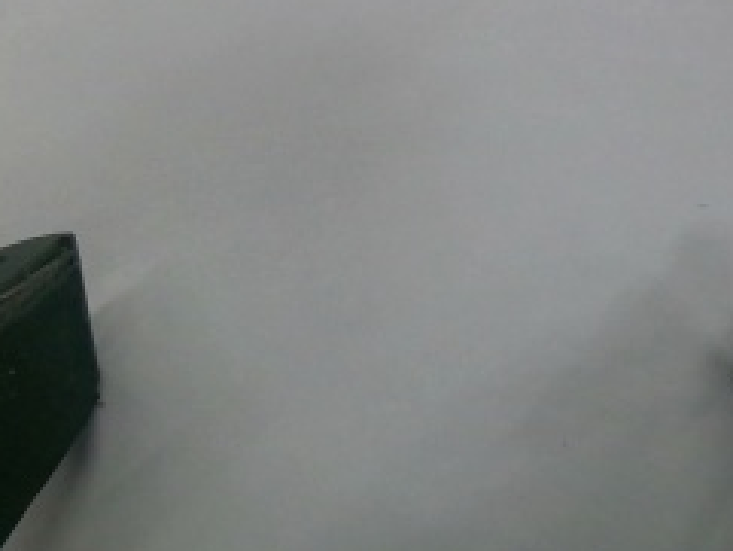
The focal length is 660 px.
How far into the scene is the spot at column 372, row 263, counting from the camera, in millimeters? 103 millimeters
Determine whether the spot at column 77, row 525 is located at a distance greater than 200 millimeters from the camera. no
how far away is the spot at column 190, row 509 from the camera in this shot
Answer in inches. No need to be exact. 3 inches
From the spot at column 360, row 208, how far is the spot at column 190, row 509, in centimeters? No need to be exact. 5 centimeters
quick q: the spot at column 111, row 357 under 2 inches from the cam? no
